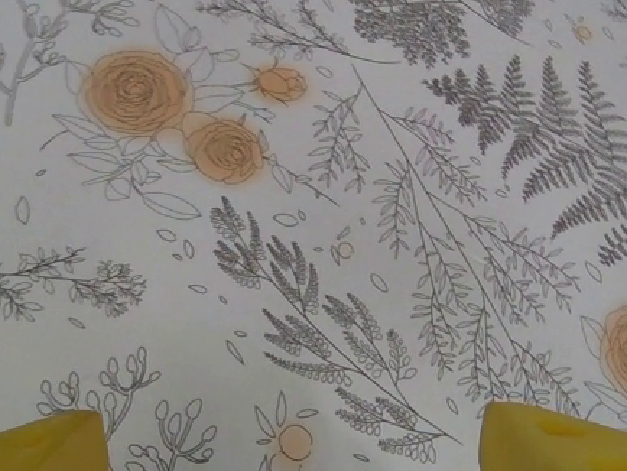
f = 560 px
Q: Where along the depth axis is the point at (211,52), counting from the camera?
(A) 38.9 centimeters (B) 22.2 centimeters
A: (B) 22.2 centimeters
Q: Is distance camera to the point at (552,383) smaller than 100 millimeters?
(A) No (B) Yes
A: (A) No
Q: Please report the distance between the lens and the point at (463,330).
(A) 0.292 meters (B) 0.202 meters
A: (B) 0.202 meters
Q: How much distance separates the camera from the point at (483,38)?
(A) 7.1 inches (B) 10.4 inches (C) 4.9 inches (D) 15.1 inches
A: (B) 10.4 inches
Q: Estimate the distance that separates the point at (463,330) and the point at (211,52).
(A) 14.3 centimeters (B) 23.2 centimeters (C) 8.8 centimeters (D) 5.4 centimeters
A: (A) 14.3 centimeters
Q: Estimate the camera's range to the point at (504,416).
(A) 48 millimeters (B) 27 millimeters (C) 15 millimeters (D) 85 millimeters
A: (D) 85 millimeters
